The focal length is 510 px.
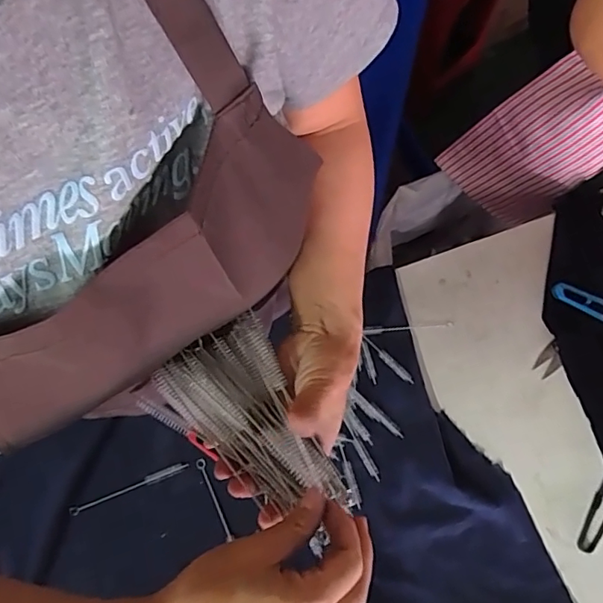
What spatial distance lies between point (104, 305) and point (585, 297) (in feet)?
2.02

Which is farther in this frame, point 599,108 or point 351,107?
point 599,108

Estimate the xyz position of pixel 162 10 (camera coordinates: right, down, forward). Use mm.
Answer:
(-55, -115, 198)

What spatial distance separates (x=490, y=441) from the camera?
24.77 inches

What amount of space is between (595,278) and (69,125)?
26.09 inches

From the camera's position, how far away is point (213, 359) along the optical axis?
38.3 cm

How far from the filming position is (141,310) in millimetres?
253

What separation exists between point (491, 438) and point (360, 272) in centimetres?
34.4

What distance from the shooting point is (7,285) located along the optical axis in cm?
22.3

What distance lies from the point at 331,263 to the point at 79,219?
216 millimetres

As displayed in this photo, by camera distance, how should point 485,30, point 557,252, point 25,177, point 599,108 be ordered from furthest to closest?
point 485,30
point 557,252
point 599,108
point 25,177

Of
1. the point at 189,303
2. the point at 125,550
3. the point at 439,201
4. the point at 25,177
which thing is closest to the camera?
the point at 25,177

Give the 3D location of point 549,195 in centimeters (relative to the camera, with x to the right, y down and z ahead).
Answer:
(35.1, -15.1, 71.8)

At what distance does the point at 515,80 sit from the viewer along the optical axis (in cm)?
135.5

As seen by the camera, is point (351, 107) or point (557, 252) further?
point (557, 252)

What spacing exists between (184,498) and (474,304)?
0.43 metres

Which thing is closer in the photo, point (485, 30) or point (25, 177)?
point (25, 177)

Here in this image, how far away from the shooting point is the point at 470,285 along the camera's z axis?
67.6 centimetres

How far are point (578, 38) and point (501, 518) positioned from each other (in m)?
0.51

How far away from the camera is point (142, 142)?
210mm

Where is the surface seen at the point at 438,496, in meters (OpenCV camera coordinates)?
(0.159, 0.225, 0.606)

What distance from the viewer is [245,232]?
0.28m

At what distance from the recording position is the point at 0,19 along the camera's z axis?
157 mm
